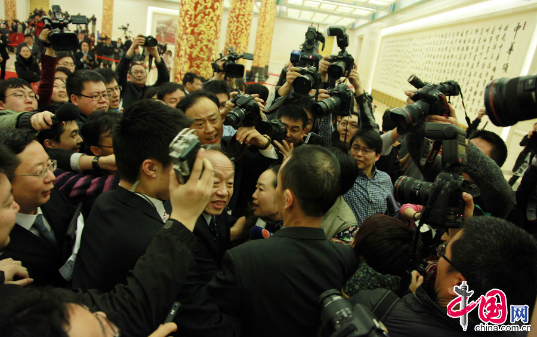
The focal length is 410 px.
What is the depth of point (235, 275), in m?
0.96
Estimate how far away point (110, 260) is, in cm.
93.0
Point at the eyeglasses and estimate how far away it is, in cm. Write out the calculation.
Position in the image: (41, 171)
Opposite edges: (10, 176), (57, 166)
Apparent size = √((57 - 10)² + (176 - 166)²) = 48 px
Actual size ≈ 13.8 cm
Depth = focal length × actual size / apparent size = 410 × 13.8 / 48 = 117.9 cm
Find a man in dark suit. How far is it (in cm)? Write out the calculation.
Position in the image: (215, 217)
Opposite edges: (207, 281), (221, 147)
Apparent size = √((221 - 207)² + (281 - 147)²) = 135 px
Actual size ≈ 43.6 cm
Depth = focal length × actual size / apparent size = 410 × 43.6 / 135 = 132.4 cm
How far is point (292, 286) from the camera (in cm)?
98.9
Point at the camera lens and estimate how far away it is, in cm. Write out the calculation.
Position in the image: (411, 190)
Opposite edges: (394, 187), (428, 193)
Apparent size = √((428 - 394)² + (193 - 187)²) = 35 px
Actual size ≈ 10.7 cm
Depth = focal length × actual size / apparent size = 410 × 10.7 / 35 = 125.3 cm
